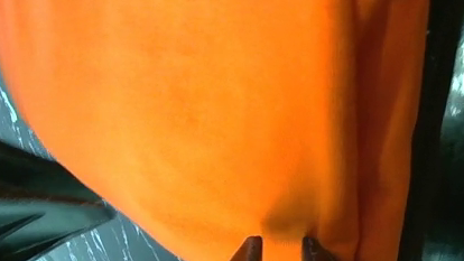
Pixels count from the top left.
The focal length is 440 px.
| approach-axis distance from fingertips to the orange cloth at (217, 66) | 0.9 in |
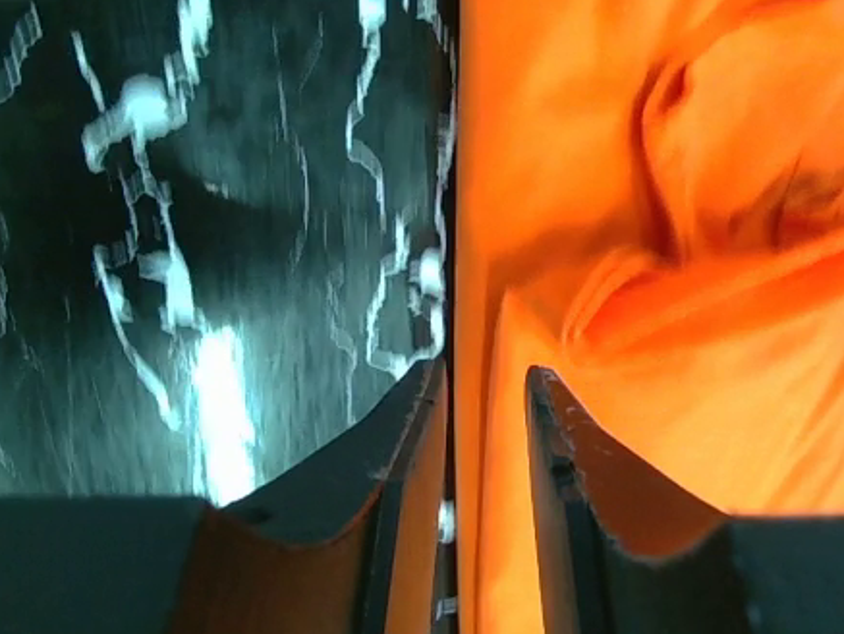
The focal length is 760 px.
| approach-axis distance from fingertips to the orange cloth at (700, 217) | 3.4 in |
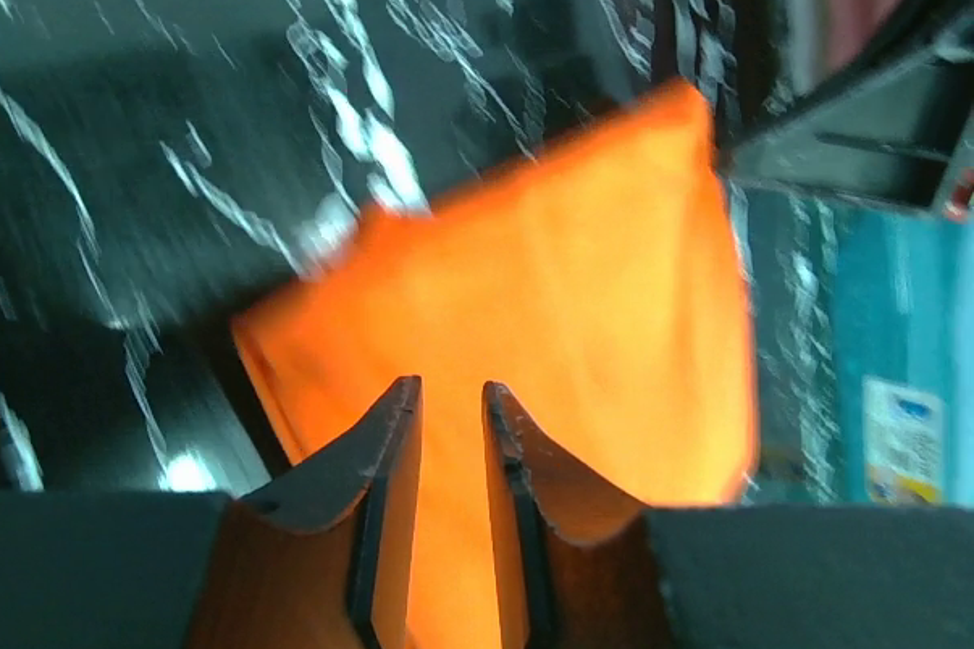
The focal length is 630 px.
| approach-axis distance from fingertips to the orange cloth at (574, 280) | 2.9 in |
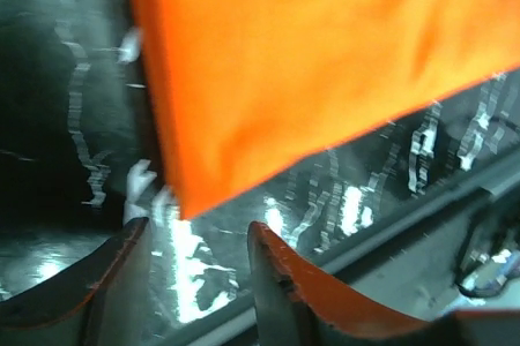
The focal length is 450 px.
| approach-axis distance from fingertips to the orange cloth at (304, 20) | 1.7 in |
